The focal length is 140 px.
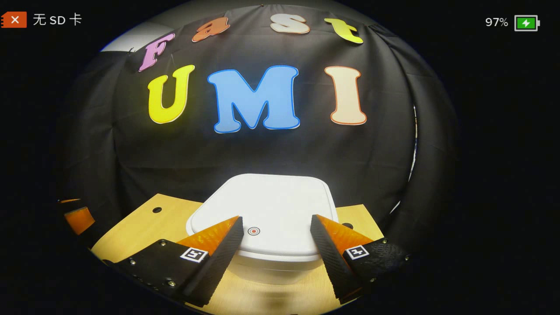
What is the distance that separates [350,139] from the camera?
0.509m

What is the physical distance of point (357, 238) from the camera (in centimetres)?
8.5

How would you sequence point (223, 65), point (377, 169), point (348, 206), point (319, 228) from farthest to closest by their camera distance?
point (348, 206), point (377, 169), point (223, 65), point (319, 228)

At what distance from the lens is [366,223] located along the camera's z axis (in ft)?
1.461

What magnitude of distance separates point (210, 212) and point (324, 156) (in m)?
0.472

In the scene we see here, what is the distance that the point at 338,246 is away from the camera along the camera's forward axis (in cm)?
7.9

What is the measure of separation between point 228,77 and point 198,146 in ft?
1.105

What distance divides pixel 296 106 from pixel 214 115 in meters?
0.312

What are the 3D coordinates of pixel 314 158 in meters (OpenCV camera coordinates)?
(0.145, -0.010, 0.540)

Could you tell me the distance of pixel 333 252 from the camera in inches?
2.96

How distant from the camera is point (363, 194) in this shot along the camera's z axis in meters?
0.588

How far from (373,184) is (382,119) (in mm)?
355

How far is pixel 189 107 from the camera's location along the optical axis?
44.6 centimetres

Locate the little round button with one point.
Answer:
[253, 231]

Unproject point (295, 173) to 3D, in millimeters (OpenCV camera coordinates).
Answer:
(73, 61, 564)

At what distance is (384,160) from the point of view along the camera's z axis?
51.9cm

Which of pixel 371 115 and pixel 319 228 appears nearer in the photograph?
pixel 319 228

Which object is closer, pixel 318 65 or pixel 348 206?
pixel 318 65
